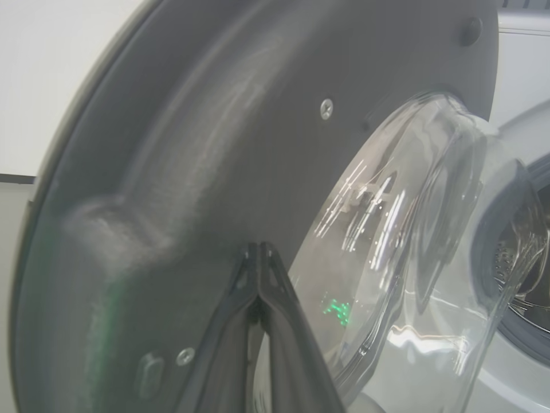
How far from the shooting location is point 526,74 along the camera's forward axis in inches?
13.78

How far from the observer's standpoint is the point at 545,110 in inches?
13.52

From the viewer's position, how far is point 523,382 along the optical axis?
418 mm

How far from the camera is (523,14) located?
34.2 centimetres

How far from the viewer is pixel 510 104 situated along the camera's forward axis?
14.33 inches

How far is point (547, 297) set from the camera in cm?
39.2

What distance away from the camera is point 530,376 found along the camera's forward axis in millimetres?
413

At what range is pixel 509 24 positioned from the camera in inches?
13.86
